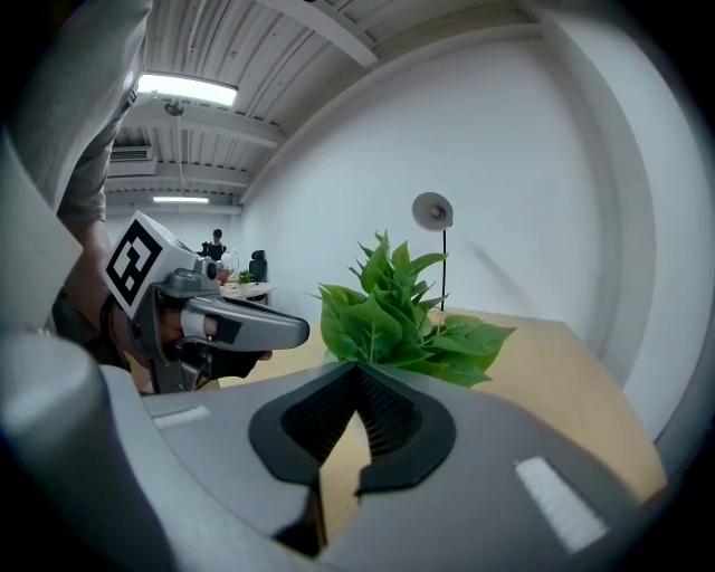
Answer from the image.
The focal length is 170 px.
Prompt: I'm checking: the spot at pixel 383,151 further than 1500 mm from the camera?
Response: no

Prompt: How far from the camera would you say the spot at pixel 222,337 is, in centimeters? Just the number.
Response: 11.1

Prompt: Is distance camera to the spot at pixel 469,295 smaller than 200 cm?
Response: yes

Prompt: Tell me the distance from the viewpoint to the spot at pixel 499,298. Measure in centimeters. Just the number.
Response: 68.9

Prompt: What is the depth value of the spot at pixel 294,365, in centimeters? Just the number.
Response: 38.6

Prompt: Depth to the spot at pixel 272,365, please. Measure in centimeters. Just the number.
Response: 37.9

